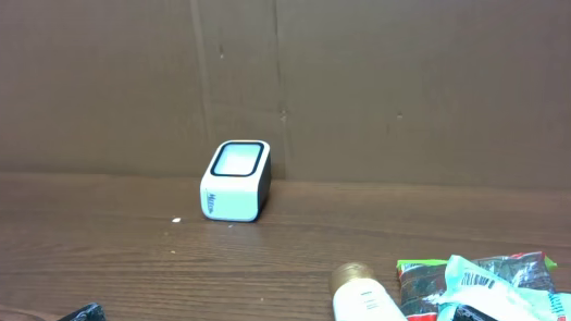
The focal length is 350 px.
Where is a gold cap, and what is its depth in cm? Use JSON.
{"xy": [350, 271], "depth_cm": 33.6}
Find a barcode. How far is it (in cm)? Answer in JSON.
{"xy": [473, 279], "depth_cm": 27.9}
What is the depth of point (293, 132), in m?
0.631
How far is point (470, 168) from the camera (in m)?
0.574
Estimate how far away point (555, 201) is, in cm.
51.5
